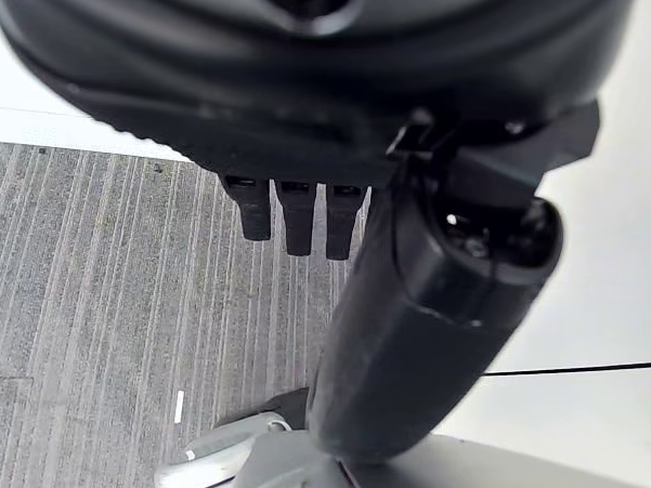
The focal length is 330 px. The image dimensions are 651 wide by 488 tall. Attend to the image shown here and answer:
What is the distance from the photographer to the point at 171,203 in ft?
2.220

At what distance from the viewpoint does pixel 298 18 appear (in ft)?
0.141

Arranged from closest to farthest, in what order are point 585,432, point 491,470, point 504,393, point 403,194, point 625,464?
1. point 403,194
2. point 491,470
3. point 625,464
4. point 585,432
5. point 504,393

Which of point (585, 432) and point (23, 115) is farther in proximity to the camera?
point (23, 115)

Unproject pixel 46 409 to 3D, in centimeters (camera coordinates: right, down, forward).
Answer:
(-42.8, 25.5, 52.3)

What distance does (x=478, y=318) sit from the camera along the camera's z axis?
0.175 feet

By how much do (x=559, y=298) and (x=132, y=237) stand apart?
0.676 metres

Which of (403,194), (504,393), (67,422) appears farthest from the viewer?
(67,422)

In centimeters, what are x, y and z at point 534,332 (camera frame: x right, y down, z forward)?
(22.4, 9.5, 33.5)

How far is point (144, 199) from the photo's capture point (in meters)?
0.670

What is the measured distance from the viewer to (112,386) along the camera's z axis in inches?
21.74

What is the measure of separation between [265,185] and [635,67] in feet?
1.000

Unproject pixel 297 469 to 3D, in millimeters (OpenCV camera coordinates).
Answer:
(-10, 82, 118)

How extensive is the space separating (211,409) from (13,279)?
39.0 centimetres

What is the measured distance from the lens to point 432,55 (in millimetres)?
46

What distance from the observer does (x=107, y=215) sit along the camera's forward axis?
2.120ft

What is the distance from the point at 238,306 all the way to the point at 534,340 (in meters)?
0.485

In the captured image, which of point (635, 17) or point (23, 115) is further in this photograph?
point (23, 115)

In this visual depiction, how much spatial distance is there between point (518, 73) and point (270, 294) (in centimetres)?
62.5

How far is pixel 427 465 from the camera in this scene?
0.321 ft

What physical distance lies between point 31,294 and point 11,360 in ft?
0.346

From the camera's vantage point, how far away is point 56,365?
21.56 inches

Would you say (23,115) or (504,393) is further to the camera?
(23,115)
